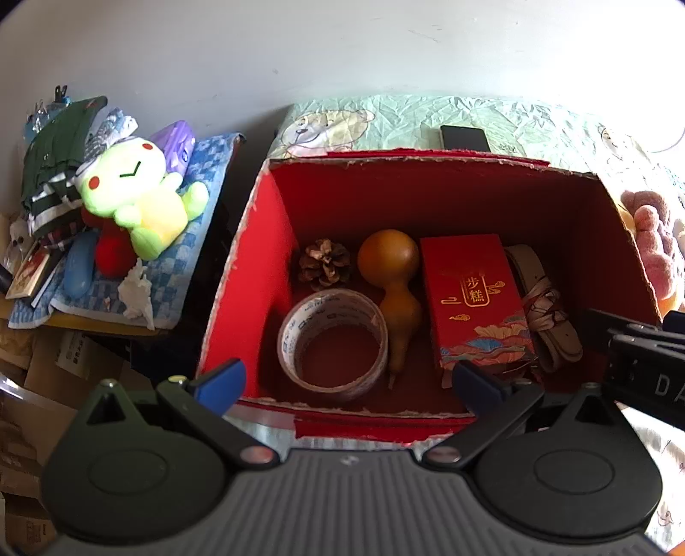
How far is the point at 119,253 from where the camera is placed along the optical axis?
356 millimetres

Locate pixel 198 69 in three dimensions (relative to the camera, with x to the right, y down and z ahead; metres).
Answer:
(-0.315, -0.439, 0.485)

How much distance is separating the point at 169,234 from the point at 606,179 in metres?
0.680

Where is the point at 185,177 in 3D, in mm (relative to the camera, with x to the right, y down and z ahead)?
(-296, -188, 484)

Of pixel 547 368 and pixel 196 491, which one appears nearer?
pixel 196 491

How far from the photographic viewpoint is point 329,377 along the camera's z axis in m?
0.273

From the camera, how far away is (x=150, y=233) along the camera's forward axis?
0.337 meters

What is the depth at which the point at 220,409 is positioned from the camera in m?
0.108

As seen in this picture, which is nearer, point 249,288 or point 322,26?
point 249,288

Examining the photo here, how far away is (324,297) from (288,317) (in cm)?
3.4

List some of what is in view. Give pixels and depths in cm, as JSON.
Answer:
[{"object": "pine cone", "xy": [323, 264], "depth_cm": 29.2}, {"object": "tape roll", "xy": [331, 342], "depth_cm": 29.1}, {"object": "red gift box", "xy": [471, 300], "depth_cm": 25.3}, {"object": "red cardboard box", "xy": [248, 274], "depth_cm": 21.4}, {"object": "brown gourd", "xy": [394, 282], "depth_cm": 28.0}, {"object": "pale belt", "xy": [544, 308], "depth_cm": 25.0}]

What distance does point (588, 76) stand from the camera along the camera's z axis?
1.381ft

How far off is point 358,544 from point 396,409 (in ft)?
0.735

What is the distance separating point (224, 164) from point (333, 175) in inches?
13.33

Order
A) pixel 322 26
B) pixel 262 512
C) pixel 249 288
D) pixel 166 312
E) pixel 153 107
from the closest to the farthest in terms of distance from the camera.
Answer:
pixel 262 512 < pixel 249 288 < pixel 166 312 < pixel 322 26 < pixel 153 107

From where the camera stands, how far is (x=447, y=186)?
251 mm

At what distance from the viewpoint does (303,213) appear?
296mm

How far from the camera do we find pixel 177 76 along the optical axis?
0.490 metres
